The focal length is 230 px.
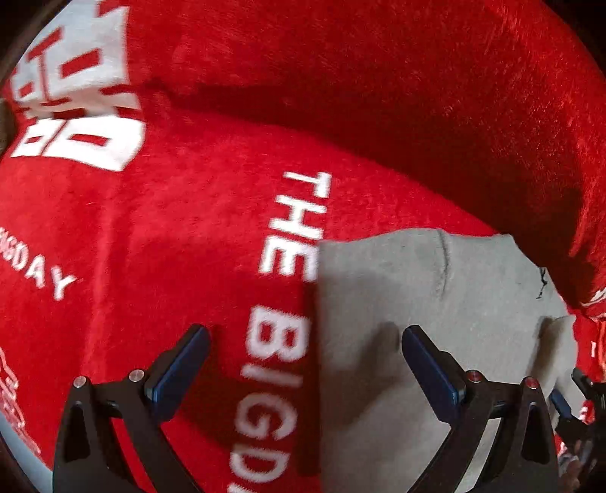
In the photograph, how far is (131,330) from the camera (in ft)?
0.456

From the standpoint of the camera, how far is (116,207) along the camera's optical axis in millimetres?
161

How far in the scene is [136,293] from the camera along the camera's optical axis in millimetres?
148

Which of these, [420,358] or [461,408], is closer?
[461,408]

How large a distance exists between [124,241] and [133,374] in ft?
0.454

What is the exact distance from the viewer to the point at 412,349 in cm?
10.1

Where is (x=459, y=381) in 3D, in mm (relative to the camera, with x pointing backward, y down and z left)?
(-60, 46, -56)

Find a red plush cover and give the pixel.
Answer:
[171, 235]

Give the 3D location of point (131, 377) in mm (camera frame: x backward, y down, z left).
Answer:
(-61, 47, 64)

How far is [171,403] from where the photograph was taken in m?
0.066

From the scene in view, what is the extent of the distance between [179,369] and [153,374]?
13 mm

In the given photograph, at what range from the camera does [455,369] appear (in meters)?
0.067

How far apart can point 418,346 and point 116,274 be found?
0.217 metres

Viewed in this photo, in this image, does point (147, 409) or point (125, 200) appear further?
point (125, 200)

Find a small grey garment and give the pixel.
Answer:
(424, 311)

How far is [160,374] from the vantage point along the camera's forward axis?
6.8cm

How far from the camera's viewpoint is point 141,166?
17.7 cm

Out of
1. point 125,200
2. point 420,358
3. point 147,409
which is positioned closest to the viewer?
point 147,409
